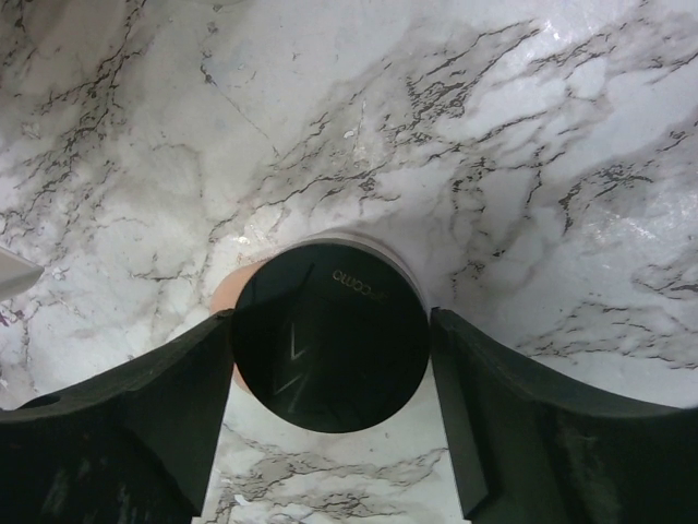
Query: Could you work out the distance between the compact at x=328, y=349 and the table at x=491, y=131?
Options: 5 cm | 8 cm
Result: 8 cm
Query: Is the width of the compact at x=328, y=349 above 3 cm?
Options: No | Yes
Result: Yes
